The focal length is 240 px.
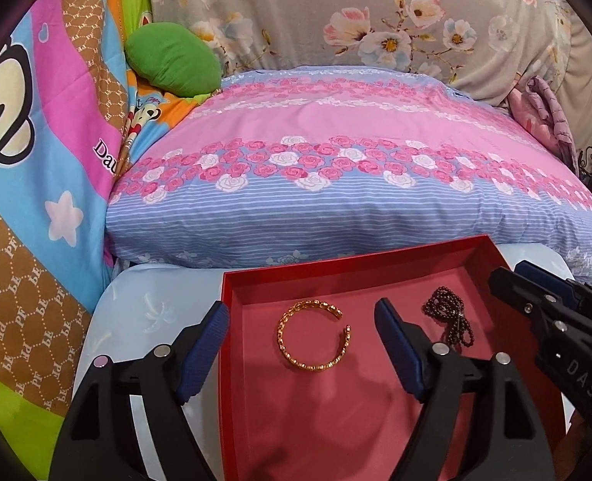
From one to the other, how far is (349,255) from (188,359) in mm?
215

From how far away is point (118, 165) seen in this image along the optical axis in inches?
10.96

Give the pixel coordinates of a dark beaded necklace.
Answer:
[447, 315]

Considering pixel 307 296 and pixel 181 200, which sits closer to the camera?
pixel 307 296

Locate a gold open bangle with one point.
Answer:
(313, 334)

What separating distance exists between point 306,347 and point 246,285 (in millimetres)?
66

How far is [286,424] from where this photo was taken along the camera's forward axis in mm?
129

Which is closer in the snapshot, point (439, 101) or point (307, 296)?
point (307, 296)

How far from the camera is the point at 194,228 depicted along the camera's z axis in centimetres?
24.1

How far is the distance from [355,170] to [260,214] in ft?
0.407

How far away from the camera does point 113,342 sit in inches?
6.66

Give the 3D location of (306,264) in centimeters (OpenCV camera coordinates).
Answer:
(0.8, 1.7, 16.6)

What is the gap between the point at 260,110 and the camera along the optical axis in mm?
431

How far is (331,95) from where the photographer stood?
0.497m

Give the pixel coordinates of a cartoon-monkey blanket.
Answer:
[49, 141]

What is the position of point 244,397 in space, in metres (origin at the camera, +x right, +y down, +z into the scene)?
(-0.038, 0.113, 0.141)

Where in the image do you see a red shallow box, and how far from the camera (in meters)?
(349, 263), 0.171 meters

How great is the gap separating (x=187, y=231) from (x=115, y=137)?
0.233 metres

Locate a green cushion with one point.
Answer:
[172,59]

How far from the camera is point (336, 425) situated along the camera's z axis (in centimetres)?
12.7

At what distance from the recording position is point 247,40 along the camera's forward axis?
62.9cm

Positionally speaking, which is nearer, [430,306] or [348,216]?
[430,306]
